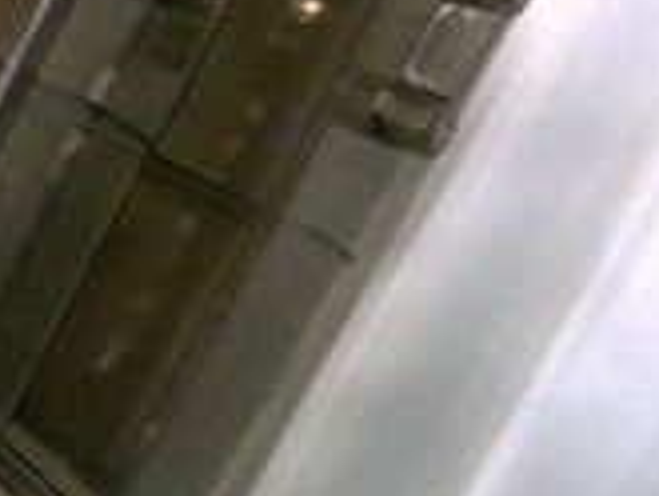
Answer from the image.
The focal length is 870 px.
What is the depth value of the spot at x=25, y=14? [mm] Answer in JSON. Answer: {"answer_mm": 115}
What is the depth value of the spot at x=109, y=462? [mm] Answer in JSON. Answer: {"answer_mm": 167}
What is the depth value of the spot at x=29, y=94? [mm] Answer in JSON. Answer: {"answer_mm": 119}
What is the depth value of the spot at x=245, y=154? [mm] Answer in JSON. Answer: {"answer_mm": 169}
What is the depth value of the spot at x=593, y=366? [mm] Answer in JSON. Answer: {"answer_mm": 172}
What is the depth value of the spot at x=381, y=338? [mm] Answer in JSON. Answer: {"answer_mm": 191}
